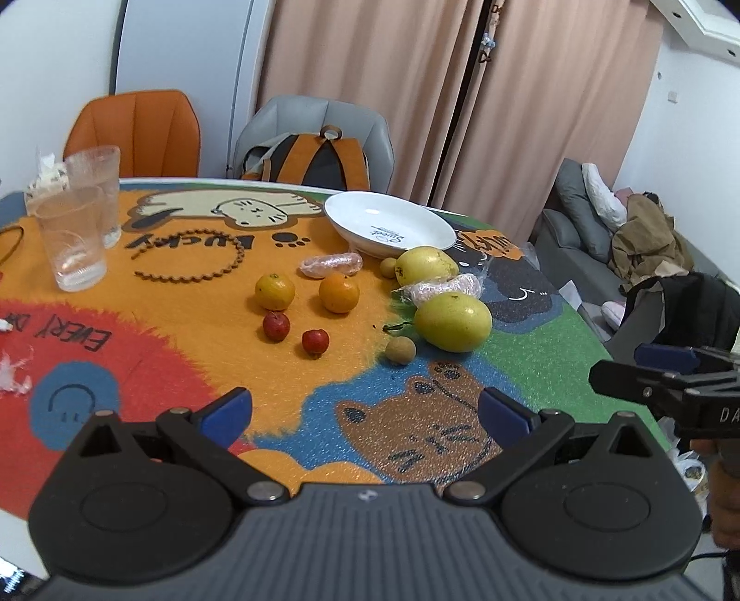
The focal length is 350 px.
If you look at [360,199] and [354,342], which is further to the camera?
[360,199]

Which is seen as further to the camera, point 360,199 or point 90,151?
point 360,199

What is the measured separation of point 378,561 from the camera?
0.141 ft

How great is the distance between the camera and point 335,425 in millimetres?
254

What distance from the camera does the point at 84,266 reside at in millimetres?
280

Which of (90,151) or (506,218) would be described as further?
(506,218)

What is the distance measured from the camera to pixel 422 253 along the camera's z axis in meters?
0.392

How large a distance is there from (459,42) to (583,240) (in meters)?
1.400

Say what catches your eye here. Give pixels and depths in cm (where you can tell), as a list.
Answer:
- small brown round fruit (399,350): 31.3 cm
- bead ring (189,259)
- sofa (601,222): 179.1 cm
- empty white plate (389,224): 56.0 cm
- colourful cat-print table mat (194,324): 29.8 cm

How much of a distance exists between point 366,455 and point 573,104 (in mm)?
2275

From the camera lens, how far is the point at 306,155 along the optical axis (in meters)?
0.857

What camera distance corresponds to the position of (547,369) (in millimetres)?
366

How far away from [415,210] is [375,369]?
0.355 meters

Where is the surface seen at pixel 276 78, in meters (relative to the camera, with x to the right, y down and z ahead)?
(-0.417, -1.069, 1.306)

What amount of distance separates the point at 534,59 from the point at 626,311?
4.698 feet

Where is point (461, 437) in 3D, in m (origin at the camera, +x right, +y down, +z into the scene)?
(0.080, 0.109, 0.268)

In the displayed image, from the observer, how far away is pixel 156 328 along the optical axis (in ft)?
0.921

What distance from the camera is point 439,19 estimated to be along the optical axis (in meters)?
1.217
